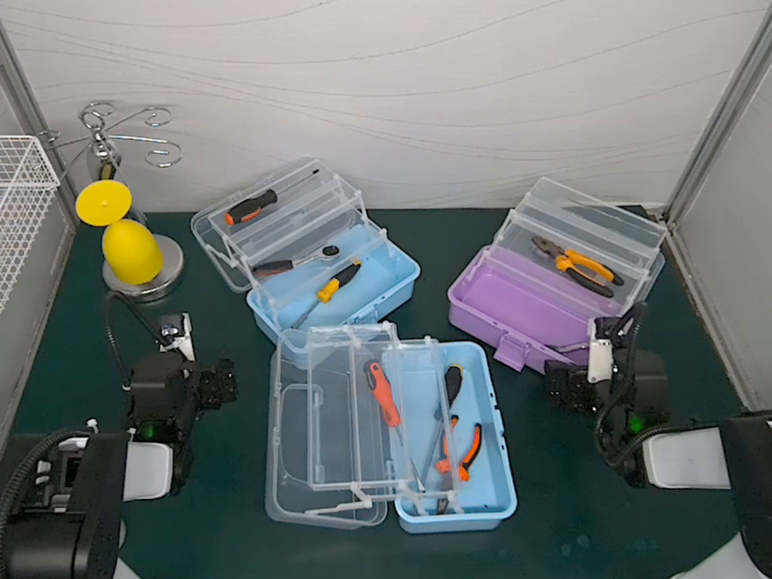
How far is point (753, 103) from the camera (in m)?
1.050
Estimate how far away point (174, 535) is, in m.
0.846
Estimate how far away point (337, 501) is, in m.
0.776
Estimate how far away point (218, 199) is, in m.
1.076
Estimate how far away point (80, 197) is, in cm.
87.1
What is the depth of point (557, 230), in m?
1.086
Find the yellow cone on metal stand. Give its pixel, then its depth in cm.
(139, 264), 97.1 cm
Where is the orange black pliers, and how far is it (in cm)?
(584, 271), 105.8 cm
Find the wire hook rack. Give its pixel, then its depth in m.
(99, 141), 0.917 m
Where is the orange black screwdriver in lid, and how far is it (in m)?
(248, 210), 1.035 m
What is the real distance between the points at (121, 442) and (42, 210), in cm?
40.2
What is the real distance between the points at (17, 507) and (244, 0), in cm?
73.3
